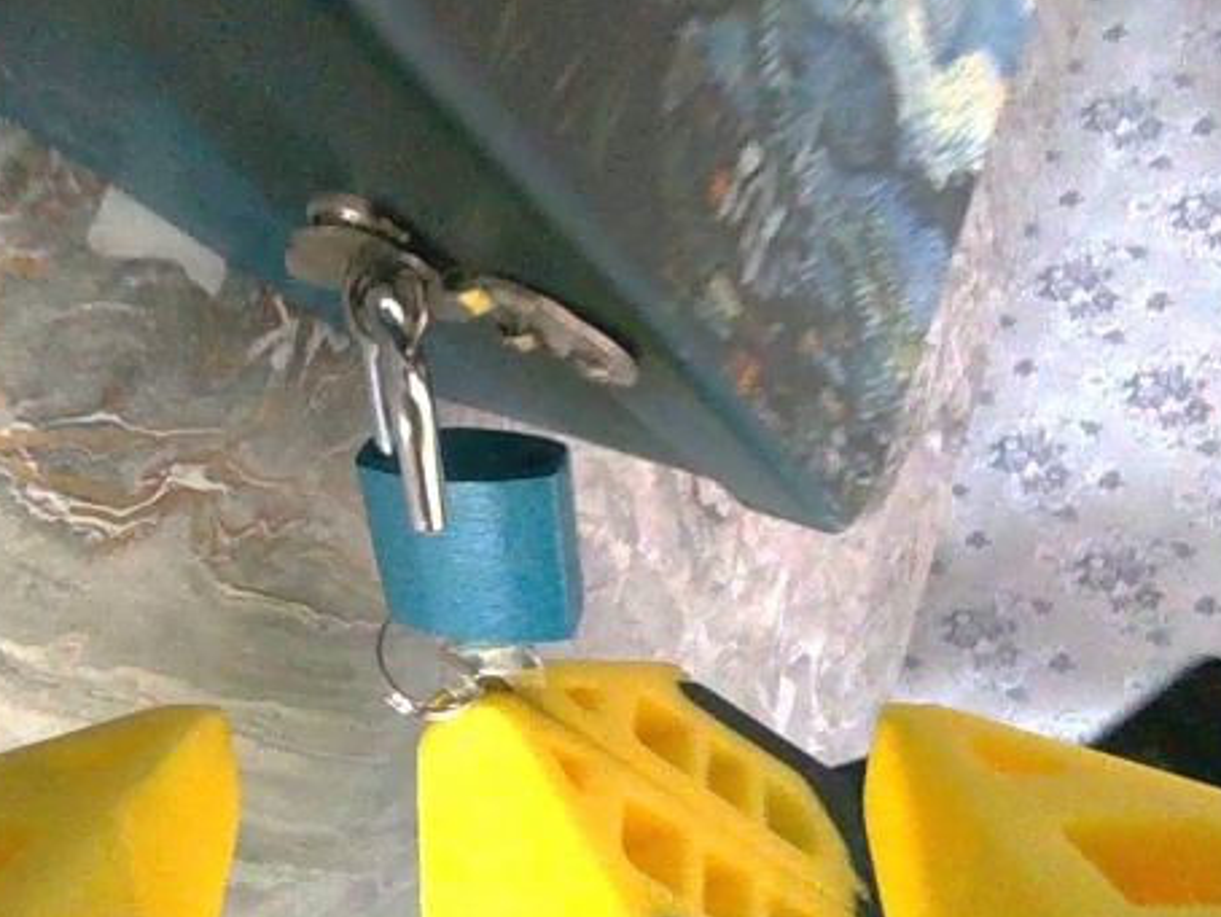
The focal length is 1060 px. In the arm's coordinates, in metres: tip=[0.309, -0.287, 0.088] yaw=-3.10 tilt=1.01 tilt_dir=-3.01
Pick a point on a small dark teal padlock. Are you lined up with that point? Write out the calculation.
Small dark teal padlock: pixel (496, 579)
Spot straight below the gripper: (50, 537)
Error right in the picture ≈ 0.023 m
Error up in the picture ≈ 0.000 m
Picture right, in the arm's axes = (cos(yaw), sin(yaw)) = (cos(-3.10), sin(-3.10)) = (-0.999, -0.042)
Picture up, in the arm's axes = (-sin(yaw), cos(yaw)) = (0.042, -0.999)
Move = error right × picture right + error up × picture up = 0.023 × (-0.999, -0.042) + 0.000 × (0.042, -0.999) = (-0.023, -0.001) m
New position = tip + move = (0.309, -0.287) + (-0.023, -0.001) = (0.286, -0.288) m
Length of the move = √((-0.023)² + (-0.001)²) = 0.023 m
Lined up (within 0.02 m)? 0.023 ≥ 0.02, so no
